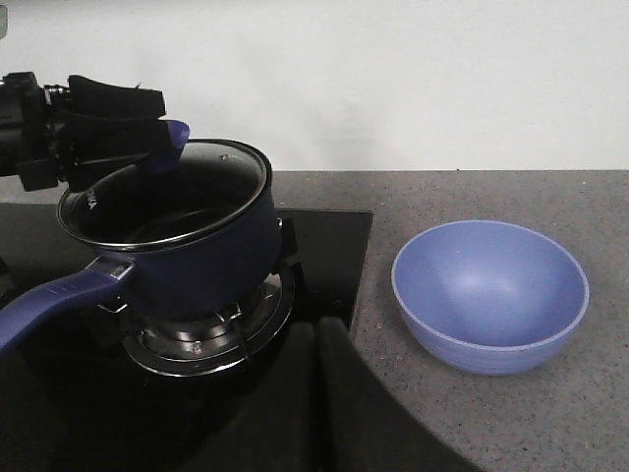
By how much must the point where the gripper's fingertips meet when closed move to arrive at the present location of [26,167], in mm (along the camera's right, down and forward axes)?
(-190, -70, 198)

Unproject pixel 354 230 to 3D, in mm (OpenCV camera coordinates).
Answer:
(43, 6, 569)

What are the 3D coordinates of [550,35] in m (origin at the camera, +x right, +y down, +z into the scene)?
(0.253, -0.206, 0.528)

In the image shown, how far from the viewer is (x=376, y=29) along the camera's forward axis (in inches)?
21.82

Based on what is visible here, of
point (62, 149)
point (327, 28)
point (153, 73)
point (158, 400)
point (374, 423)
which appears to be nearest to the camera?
point (374, 423)

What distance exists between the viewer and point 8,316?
0.302 m

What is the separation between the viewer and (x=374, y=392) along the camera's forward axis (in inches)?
3.18

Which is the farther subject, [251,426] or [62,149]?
[62,149]

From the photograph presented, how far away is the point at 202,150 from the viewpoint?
1.477ft

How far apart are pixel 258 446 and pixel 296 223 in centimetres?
52.8

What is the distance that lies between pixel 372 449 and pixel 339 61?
0.568 metres

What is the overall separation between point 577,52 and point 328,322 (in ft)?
1.808

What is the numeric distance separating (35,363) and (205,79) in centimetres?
38.1

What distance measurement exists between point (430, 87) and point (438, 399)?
36.8 cm

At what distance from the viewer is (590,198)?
1.839ft

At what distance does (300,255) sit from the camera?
0.548 meters

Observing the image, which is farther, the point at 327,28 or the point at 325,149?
the point at 325,149

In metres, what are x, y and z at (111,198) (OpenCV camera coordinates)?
(-0.170, -0.023, 0.398)

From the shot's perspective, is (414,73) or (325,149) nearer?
(414,73)

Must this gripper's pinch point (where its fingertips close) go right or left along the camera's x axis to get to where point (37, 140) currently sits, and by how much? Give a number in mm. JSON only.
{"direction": "left", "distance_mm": 186}

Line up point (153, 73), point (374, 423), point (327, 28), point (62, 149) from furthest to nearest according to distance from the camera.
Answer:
1. point (153, 73)
2. point (327, 28)
3. point (62, 149)
4. point (374, 423)

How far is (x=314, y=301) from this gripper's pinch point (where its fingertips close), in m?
0.372

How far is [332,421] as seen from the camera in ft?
0.245

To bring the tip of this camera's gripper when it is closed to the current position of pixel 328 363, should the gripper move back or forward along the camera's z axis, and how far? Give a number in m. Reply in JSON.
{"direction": "back", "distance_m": 0.026}

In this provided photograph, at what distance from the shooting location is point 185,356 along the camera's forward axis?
44.1 cm

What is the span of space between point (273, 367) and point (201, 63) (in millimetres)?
589

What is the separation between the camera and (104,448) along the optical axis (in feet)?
1.271
